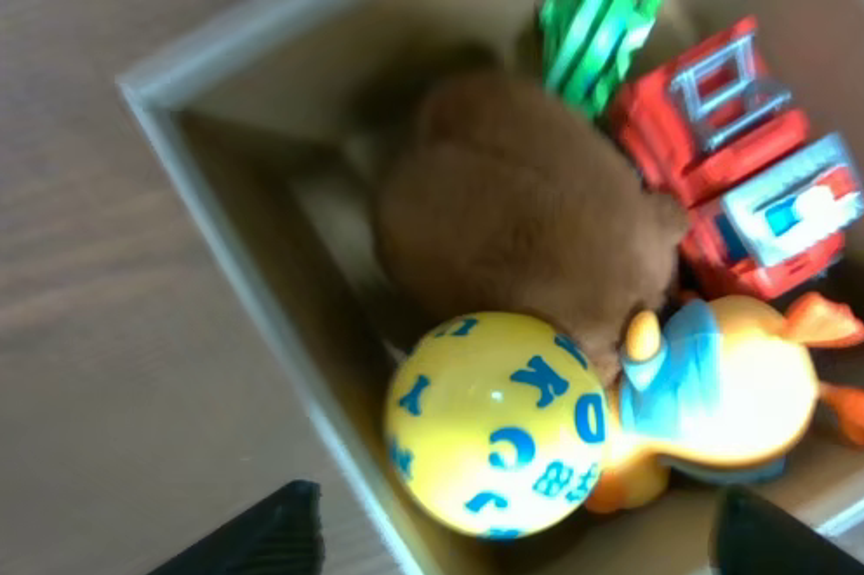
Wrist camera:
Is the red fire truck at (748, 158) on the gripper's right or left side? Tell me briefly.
From what I can see, right.
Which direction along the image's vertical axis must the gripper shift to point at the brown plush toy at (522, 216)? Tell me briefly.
Up, in the camera frame.
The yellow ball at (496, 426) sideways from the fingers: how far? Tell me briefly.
Should be 3 mm left.
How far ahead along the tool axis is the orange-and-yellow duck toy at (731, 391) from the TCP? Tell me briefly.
Approximately 65 mm.
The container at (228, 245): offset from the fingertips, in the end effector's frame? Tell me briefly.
Go 68 mm left, 27 mm up and 59 mm forward.
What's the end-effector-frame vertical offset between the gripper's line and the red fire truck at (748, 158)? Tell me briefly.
39 mm up in the tool frame.
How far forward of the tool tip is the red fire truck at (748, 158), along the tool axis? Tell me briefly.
Estimated 105 mm.
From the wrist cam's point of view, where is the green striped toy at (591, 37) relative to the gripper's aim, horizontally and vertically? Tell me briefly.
You'd go 28 mm right and 72 mm up.
